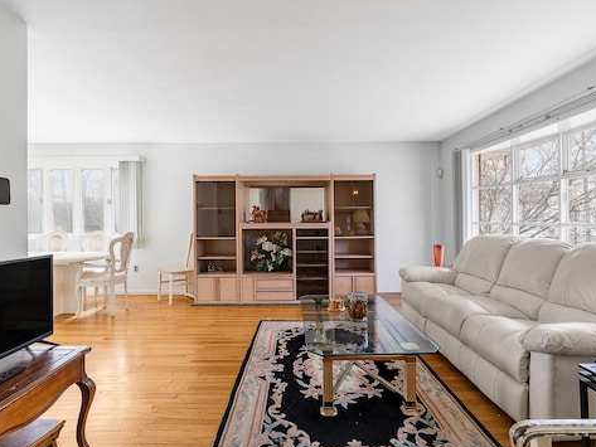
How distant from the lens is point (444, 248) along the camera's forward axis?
5.59 meters

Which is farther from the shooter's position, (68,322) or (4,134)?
(68,322)

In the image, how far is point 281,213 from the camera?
554 centimetres

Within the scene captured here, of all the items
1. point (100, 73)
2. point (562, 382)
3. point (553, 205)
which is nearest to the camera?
point (562, 382)

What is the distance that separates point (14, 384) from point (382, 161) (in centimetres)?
530

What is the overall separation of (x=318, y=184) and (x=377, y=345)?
3.56 meters

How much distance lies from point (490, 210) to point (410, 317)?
196 centimetres

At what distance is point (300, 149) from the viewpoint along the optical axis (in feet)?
19.1

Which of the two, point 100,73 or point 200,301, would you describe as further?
point 200,301

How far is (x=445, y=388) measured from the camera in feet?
8.56

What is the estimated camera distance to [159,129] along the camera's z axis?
4812 mm

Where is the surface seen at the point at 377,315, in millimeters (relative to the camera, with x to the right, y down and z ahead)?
(692, 801, 3149)

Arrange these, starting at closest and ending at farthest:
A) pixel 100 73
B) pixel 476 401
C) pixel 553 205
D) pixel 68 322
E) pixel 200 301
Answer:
pixel 476 401, pixel 100 73, pixel 553 205, pixel 68 322, pixel 200 301

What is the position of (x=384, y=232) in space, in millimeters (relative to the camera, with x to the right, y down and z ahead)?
(1426, 141, 5896)

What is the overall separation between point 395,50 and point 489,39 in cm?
62

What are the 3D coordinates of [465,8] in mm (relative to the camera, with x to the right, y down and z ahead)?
(964, -1241, 2043)

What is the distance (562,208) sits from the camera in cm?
353

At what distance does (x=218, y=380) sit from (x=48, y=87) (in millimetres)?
2972

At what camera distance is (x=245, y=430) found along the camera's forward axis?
7.00ft

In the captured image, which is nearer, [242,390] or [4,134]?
[4,134]

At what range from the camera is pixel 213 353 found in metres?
3.37

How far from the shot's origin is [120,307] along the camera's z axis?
5104 mm

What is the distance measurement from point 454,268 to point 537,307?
139cm
